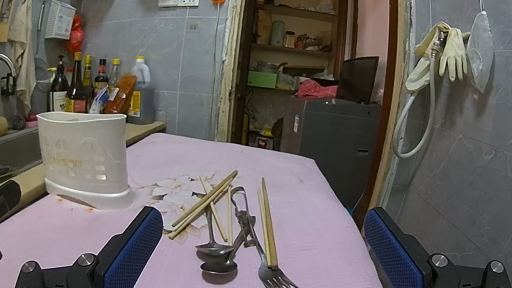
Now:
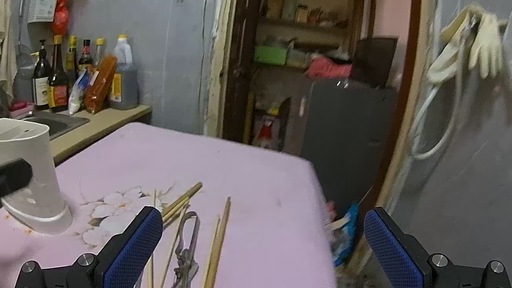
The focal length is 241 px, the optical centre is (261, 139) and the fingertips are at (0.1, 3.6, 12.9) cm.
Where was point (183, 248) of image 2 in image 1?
[238, 210]
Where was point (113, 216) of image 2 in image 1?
[172, 193]
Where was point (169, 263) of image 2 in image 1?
[231, 219]
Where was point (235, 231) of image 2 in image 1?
[275, 199]
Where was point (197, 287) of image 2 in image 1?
[260, 230]
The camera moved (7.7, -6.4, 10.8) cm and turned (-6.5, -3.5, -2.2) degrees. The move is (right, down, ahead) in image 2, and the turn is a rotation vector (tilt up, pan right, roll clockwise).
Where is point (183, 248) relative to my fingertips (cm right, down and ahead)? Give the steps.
Match in image 1: (238, 210)
Lens distortion: too large to triangulate
Estimated depth ≈ 24.9 cm
Right of the camera ≈ -9.1 cm
Down from the camera ≈ 12.7 cm
Offset = (right, down, depth) − fingertips = (-9.1, 12.7, 24.9) − (0.1, 3.6, 12.9) = (-9.2, 9.1, 12.0) cm
Between the fingers? no
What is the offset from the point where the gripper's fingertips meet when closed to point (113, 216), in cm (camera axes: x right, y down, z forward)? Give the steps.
Match in image 1: (172, 193)
Lens distortion: too large to triangulate
Estimated depth ≈ 26.6 cm
Right of the camera ≈ -19.8 cm
Down from the camera ≈ 10.4 cm
Offset = (right, down, depth) − fingertips = (-19.8, 10.4, 26.6) − (0.1, 3.6, 12.9) = (-19.9, 6.8, 13.7) cm
Between the fingers? no
